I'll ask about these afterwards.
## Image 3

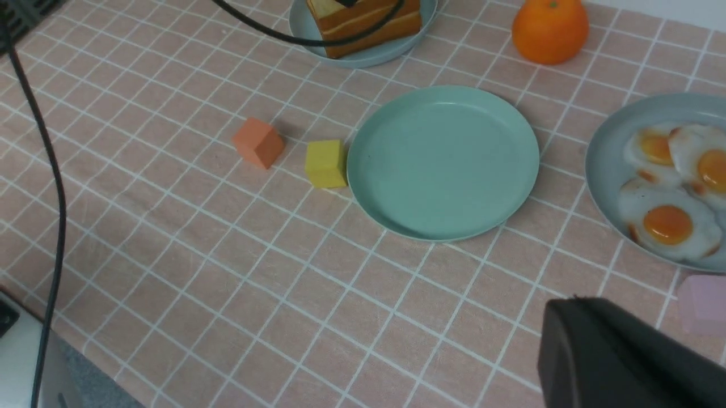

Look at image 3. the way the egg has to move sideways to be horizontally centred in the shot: left.
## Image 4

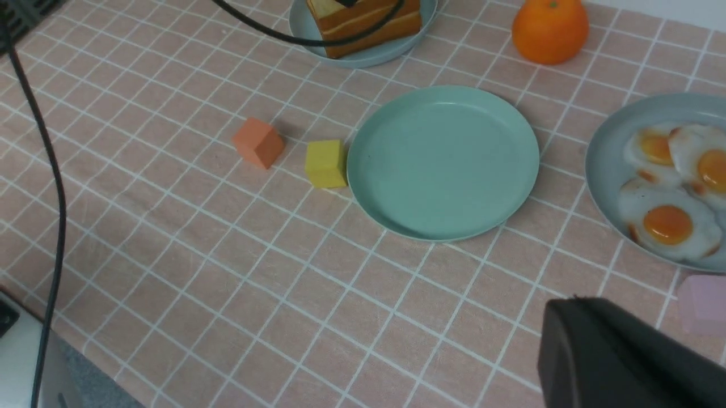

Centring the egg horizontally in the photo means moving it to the left.
